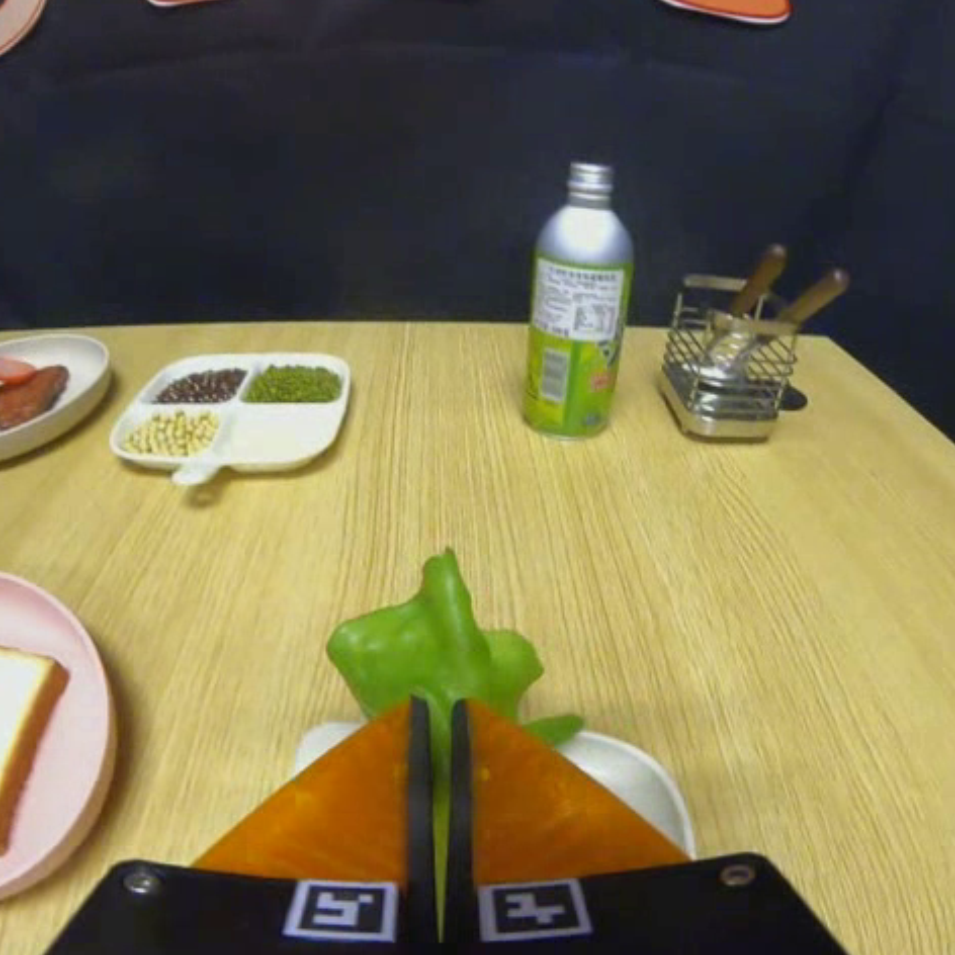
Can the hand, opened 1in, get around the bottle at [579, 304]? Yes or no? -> No.
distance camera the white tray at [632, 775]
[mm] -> Around 201mm.
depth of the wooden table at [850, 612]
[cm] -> Around 29.0cm.
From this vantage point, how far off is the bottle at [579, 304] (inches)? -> Around 15.7in.
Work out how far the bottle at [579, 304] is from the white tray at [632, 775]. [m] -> Around 0.306m.
